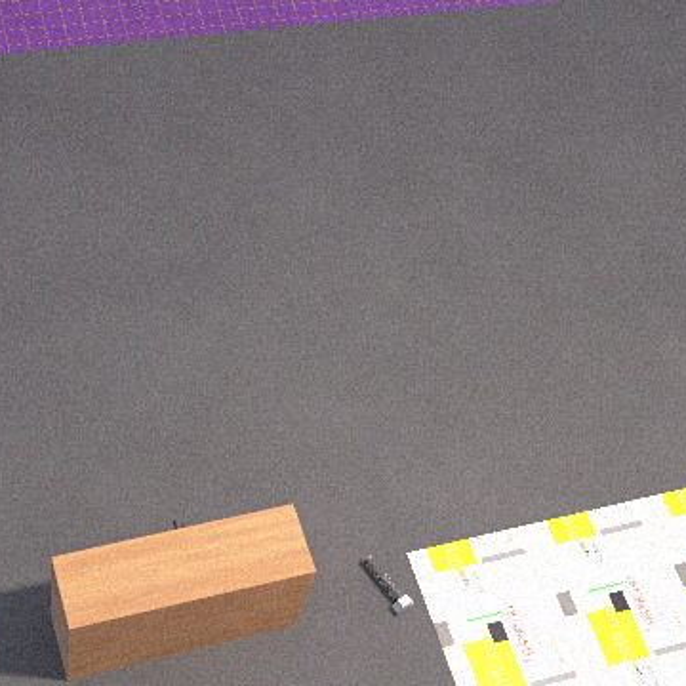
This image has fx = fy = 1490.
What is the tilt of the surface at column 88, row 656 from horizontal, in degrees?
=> 90°
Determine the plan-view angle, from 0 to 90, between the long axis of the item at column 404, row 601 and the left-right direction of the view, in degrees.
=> 52°
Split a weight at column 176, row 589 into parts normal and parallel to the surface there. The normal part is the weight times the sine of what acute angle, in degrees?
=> 90°
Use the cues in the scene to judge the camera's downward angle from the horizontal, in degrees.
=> 56°
